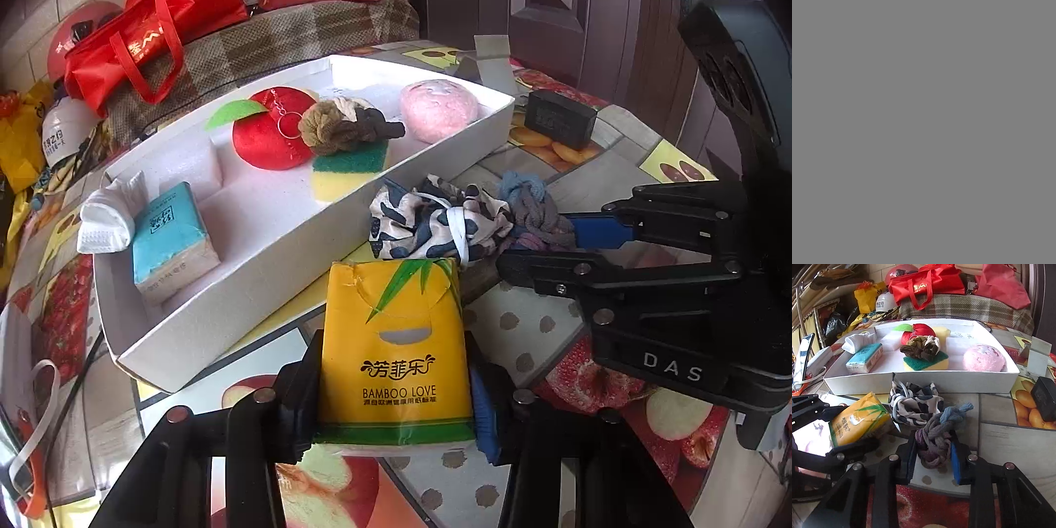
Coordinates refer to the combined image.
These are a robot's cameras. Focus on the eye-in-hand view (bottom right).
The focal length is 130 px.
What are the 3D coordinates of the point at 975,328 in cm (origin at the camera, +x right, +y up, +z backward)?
(13.6, 18.4, -28.3)

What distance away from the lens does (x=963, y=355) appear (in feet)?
0.74

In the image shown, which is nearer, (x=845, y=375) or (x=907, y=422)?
(x=907, y=422)

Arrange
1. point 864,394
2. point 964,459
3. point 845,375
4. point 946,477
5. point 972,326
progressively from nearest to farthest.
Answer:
1. point 964,459
2. point 946,477
3. point 864,394
4. point 845,375
5. point 972,326

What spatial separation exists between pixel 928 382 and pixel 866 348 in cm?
16.5

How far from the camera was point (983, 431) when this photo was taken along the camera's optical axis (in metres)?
0.12

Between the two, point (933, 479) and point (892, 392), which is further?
point (892, 392)

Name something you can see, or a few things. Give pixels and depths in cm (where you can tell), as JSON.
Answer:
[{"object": "black-and-white patterned cloth", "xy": [914, 406], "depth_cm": 11.7}, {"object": "knotted grey-purple rope", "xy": [936, 432]}, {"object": "red bag", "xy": [926, 284]}, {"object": "black power adapter", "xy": [1048, 404]}, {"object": "grey bracket", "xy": [1036, 357], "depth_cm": 17.3}]

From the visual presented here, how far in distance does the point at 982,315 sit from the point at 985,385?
54.1cm

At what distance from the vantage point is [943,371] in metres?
0.14

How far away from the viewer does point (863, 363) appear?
0.19m

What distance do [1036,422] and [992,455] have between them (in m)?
0.09

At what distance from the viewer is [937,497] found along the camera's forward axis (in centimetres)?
8.5

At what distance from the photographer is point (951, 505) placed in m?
0.08

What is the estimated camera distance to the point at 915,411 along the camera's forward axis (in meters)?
0.12

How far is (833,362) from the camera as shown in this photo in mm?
300

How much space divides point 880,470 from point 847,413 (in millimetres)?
88

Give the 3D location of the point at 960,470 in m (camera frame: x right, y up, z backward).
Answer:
(0.022, -0.047, -0.066)
